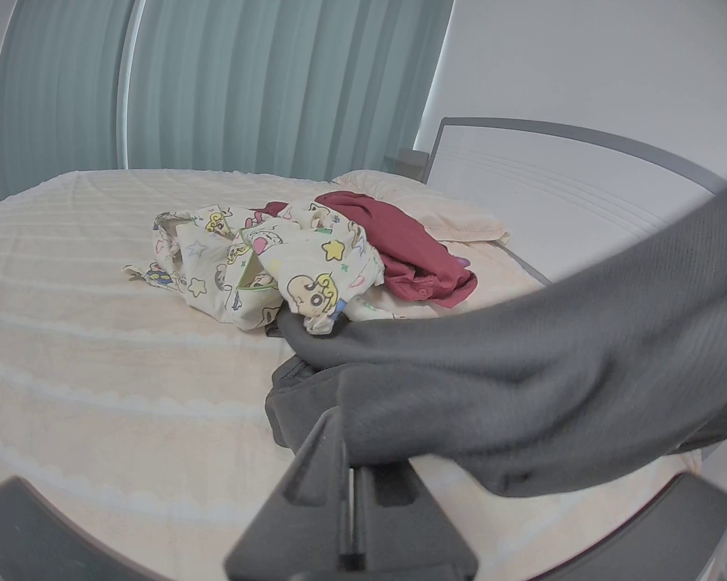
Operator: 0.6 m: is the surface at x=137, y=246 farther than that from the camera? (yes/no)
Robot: no
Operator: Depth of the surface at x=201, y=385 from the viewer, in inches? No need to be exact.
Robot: Depth: 7 in.
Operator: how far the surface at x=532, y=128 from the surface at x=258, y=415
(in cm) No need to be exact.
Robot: I get 99 cm.
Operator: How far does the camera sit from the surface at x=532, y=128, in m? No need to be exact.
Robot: It's roughly 0.60 m from the lens.
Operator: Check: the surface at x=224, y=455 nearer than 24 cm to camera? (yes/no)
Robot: yes
